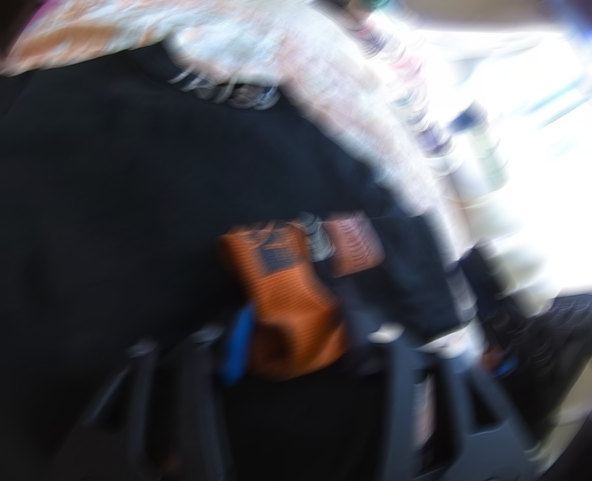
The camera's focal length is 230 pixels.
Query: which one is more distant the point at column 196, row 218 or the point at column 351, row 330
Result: The point at column 196, row 218 is the more distant one.
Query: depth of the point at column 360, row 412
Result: I'd say 122 millimetres.
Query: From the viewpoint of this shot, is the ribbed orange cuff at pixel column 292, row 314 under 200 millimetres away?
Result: Yes.
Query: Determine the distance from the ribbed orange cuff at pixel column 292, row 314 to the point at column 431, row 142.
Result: About 1482 millimetres apart.
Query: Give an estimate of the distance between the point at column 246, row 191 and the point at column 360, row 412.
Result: I get 173 millimetres.
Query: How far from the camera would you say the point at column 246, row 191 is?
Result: I'd estimate 139 millimetres.
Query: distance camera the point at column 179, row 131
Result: Approximately 122 millimetres.
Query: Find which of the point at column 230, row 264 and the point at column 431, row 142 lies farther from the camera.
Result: The point at column 431, row 142 is deeper.
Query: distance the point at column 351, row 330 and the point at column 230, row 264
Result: Looks like 71 millimetres.
